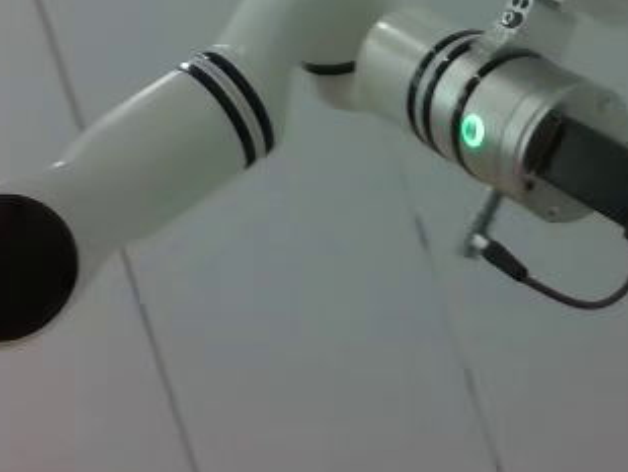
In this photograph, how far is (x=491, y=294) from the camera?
1.51 meters

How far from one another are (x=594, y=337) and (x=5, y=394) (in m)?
0.75

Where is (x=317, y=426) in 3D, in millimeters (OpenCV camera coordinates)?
(5, 239, 1576)

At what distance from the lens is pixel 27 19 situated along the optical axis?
1.60 meters

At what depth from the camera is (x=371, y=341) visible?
1554 millimetres

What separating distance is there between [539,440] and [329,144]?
0.45 meters

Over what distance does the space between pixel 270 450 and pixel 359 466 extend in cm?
11.5

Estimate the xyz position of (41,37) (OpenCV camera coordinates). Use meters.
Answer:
(-0.348, -0.256, 1.600)

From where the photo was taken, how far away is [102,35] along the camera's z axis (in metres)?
1.58

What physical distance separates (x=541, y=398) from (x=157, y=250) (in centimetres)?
52.0

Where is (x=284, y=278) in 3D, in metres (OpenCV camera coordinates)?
(-0.037, 0.054, 1.567)

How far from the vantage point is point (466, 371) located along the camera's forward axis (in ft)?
5.02

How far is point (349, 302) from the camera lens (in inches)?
61.23

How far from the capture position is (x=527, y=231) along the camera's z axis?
1.50m

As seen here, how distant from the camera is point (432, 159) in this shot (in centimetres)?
151.4

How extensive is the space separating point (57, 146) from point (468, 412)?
623 mm

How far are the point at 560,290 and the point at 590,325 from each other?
0.06 m

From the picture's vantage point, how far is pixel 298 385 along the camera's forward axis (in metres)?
1.58
